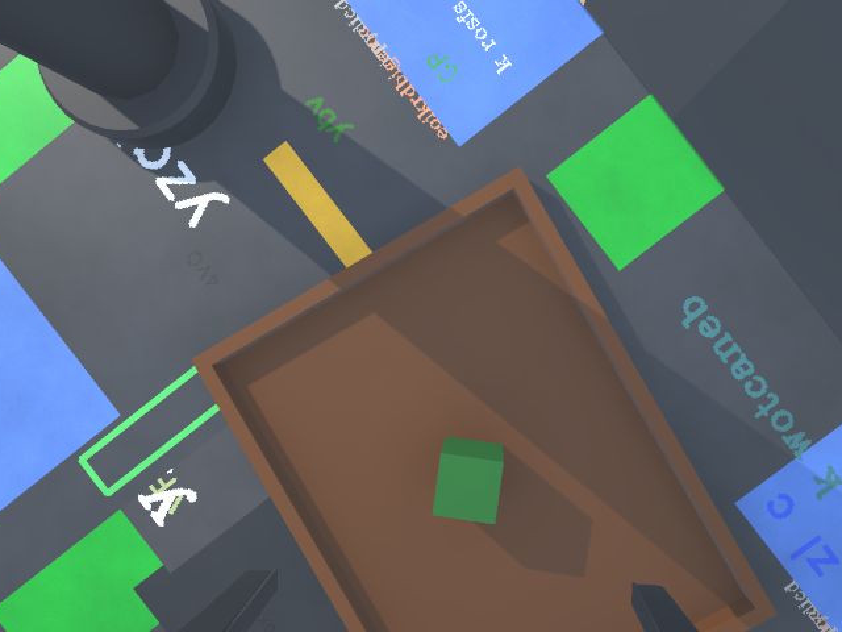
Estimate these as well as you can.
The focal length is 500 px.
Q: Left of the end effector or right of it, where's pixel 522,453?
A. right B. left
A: A. right
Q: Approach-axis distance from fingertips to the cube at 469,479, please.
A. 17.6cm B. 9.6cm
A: B. 9.6cm
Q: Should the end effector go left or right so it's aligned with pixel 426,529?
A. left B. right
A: A. left
